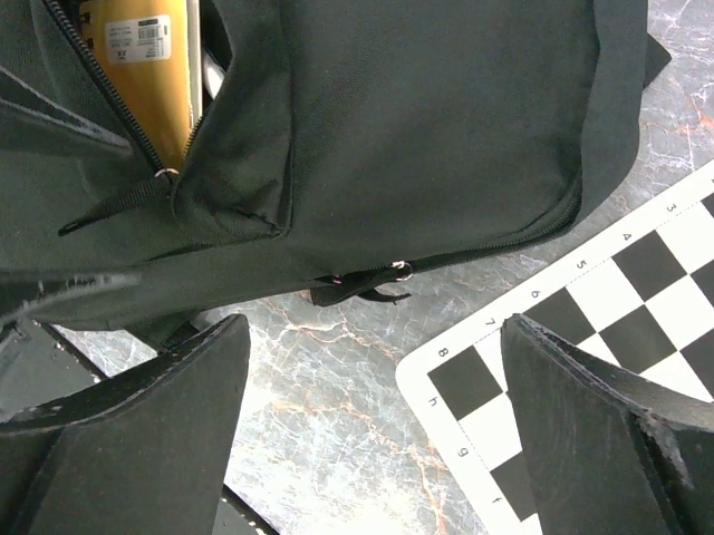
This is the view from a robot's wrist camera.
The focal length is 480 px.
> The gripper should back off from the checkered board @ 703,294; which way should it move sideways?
Left.
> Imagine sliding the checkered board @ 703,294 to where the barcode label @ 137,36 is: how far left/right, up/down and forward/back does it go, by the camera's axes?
Left 33.7 cm, up 13.3 cm and back 8.1 cm.
